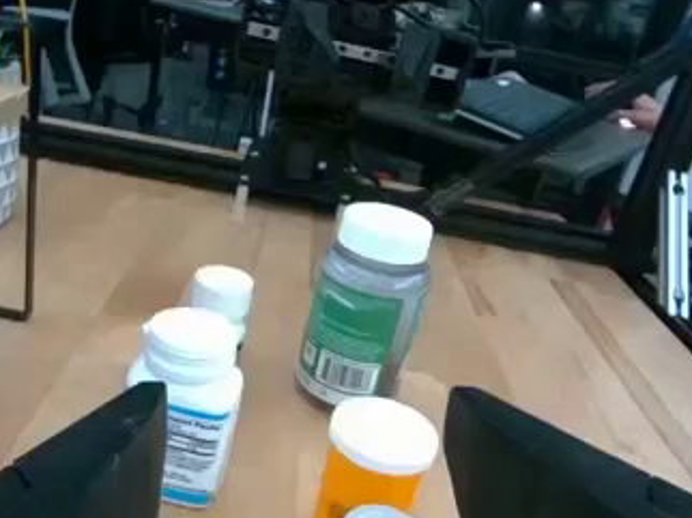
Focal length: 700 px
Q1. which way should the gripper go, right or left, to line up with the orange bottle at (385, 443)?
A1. Right

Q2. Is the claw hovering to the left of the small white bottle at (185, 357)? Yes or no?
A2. No

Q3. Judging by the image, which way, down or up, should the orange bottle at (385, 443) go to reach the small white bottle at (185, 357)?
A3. Up

